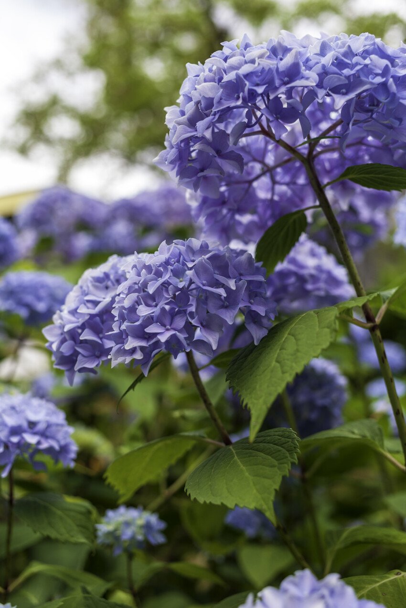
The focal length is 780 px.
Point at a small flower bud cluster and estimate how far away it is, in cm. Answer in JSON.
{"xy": [130, 530], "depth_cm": 76.1}
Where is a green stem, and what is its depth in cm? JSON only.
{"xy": [304, 478], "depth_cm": 81.7}
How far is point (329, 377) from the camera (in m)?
0.92
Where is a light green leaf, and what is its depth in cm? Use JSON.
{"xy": [279, 360], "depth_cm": 53.9}
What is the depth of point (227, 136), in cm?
59.5
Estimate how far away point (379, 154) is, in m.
0.66
